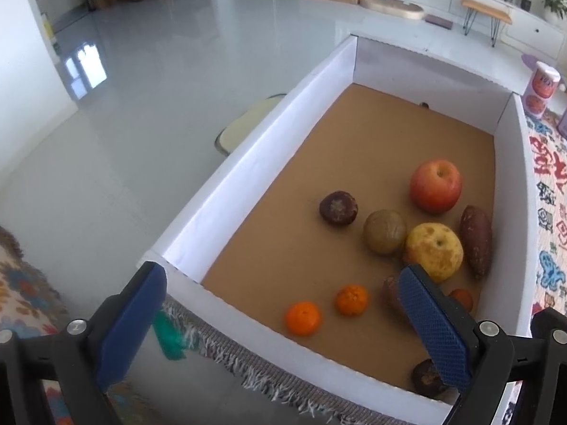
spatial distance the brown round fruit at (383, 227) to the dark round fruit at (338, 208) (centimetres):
6
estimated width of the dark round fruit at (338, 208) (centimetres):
4
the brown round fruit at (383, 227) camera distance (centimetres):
29
